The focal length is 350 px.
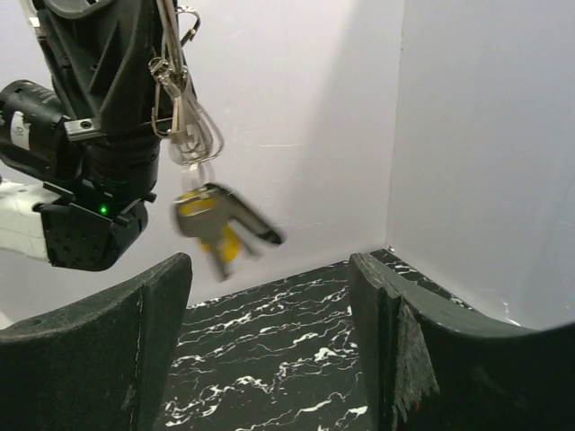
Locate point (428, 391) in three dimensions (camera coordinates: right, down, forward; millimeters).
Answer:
(29, 36, 72)

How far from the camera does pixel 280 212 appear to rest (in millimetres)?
841

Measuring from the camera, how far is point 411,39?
78.8 centimetres

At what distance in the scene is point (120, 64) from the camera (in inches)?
7.30

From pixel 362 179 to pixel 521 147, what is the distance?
14.16 inches

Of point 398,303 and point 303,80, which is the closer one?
point 398,303

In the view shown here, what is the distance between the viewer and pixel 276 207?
83.2 cm

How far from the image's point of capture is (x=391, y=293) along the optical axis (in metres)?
0.096

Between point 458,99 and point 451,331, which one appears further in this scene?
point 458,99

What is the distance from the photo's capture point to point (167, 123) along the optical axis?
0.694 feet

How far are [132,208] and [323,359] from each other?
1.502 feet

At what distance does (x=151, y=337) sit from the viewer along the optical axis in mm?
102

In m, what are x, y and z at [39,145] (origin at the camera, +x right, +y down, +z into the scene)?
(-0.187, -0.055, 0.262)

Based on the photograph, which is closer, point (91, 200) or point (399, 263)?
point (91, 200)

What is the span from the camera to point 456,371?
0.198 ft

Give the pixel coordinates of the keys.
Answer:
(216,229)

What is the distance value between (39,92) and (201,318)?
0.575 m
